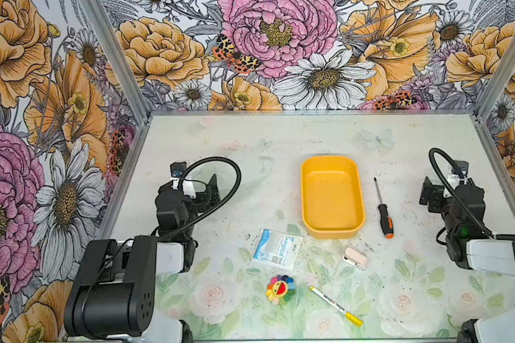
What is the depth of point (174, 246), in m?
0.668
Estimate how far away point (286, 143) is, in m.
1.156
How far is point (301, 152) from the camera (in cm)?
113.5
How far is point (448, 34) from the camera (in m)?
1.056
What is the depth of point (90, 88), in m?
0.974
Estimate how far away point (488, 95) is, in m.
1.204
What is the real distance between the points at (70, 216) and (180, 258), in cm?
40.0
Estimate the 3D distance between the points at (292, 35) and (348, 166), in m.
0.420
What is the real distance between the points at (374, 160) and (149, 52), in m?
0.769
